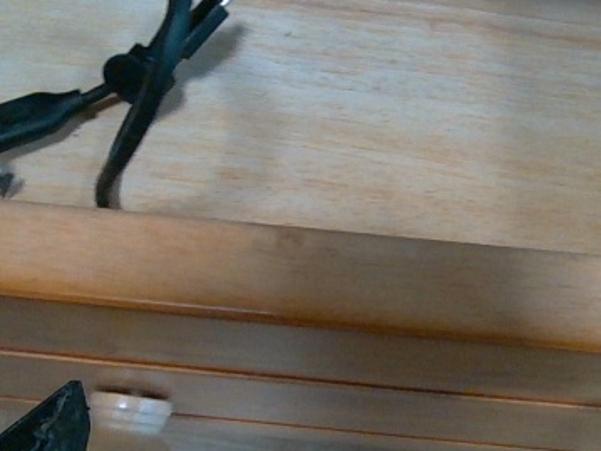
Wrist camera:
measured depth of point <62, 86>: 226 millimetres
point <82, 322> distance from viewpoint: 97 millimetres
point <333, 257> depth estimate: 92 millimetres
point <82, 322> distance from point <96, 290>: 9 millimetres
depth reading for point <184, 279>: 91 millimetres
